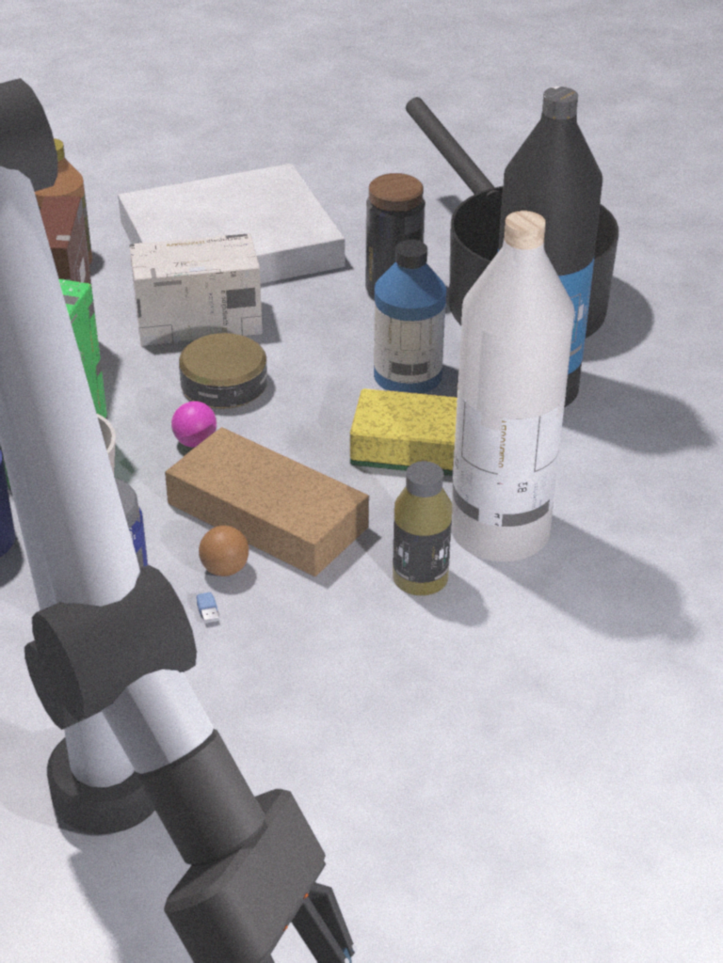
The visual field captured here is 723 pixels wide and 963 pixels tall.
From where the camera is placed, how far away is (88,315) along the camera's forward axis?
1.431 metres

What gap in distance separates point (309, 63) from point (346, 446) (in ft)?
2.635

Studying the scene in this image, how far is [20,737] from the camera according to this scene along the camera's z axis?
4.098ft

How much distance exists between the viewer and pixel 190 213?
1776mm

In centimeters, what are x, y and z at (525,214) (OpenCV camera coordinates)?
(12.5, -20.4, 124.6)

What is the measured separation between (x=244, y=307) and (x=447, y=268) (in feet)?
0.820

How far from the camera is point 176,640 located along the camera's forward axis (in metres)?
0.889

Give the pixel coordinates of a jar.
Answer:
(391,221)

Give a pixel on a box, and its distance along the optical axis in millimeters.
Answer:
(242, 209), 1782 millimeters

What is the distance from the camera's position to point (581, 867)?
116.0 centimetres

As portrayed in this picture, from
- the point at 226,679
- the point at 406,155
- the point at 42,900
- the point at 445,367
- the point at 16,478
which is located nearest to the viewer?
the point at 16,478

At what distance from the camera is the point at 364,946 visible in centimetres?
110.9

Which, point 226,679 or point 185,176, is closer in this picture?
point 226,679

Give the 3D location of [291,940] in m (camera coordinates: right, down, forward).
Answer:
(-0.048, 0.313, 1.112)

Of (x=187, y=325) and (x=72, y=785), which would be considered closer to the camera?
(x=72, y=785)

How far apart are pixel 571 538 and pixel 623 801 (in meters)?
0.291

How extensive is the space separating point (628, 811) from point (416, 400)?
18.57 inches

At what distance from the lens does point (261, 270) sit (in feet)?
5.657

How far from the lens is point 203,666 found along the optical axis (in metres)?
1.308
